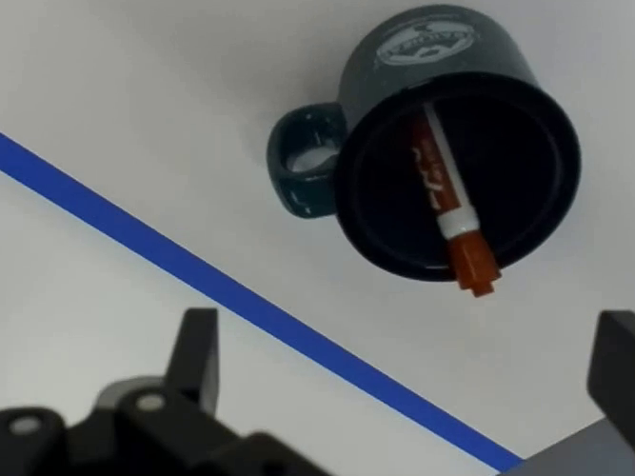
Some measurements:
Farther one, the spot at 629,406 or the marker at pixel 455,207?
the marker at pixel 455,207
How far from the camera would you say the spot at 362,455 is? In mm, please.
568 mm, roughly.
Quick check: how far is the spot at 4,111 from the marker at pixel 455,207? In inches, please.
Estimated: 9.8 in.
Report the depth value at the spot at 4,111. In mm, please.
378 mm.
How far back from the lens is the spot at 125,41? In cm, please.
Approximately 35.4 cm.
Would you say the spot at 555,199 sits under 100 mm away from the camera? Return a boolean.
False
